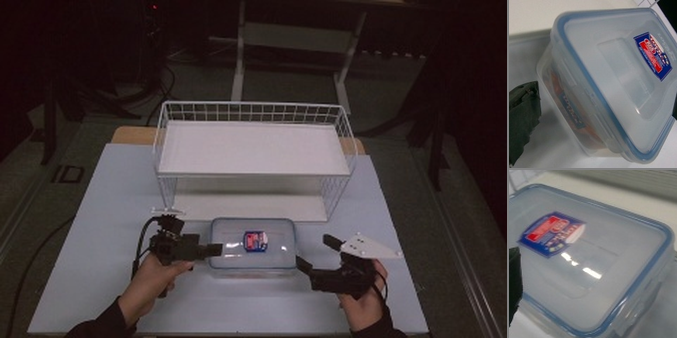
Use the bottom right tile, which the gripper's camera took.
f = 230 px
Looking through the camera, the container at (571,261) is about 17.9 cm away.
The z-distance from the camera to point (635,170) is 37.8 cm.
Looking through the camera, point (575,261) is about 17.8 cm away.
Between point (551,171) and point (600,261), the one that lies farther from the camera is point (551,171).
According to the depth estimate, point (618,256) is 17.7 cm from the camera.
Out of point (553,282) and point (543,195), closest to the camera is point (553,282).
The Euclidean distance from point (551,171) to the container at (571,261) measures 29.4 cm.
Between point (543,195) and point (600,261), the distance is 12.4 cm.
